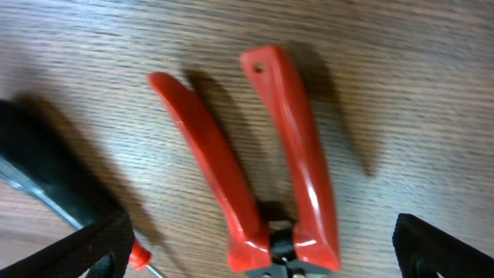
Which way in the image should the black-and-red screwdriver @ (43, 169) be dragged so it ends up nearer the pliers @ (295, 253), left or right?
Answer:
Right.
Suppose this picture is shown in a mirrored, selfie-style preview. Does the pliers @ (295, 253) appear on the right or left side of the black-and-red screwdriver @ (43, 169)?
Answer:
Left.
